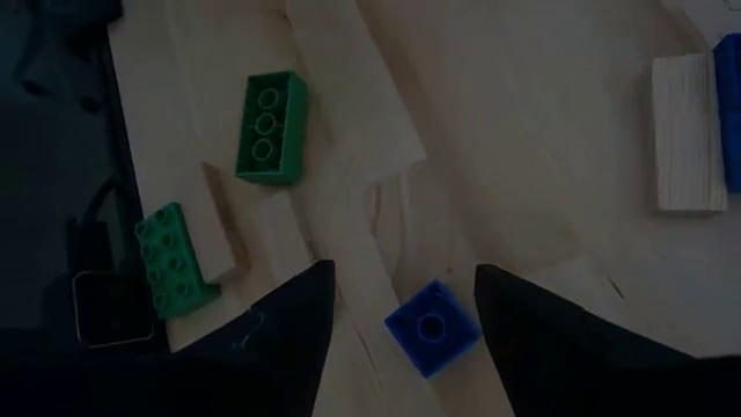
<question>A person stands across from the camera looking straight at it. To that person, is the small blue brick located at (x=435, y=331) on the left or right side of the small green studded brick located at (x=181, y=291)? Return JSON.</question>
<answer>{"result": "left"}</answer>
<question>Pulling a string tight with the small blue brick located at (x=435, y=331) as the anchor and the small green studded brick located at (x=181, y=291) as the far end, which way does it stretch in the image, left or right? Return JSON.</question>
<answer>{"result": "left"}</answer>
